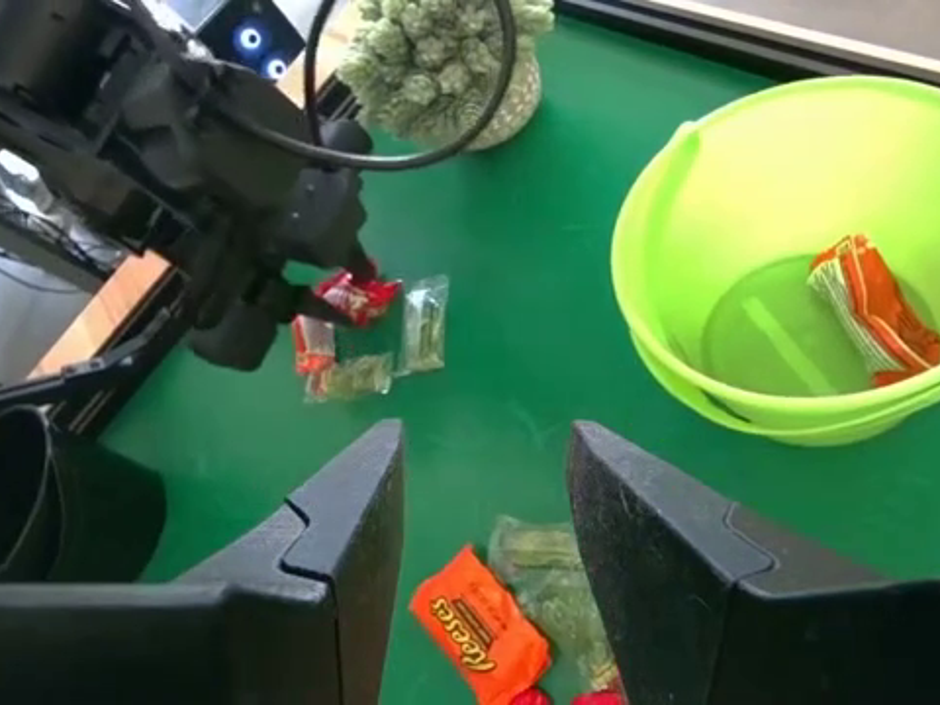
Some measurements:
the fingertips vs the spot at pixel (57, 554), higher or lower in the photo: Higher.
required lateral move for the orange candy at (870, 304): Right.
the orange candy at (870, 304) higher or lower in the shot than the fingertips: Higher.
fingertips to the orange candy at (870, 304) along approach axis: 20 cm.
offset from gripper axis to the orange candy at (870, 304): Right 20 cm; down 3 cm.
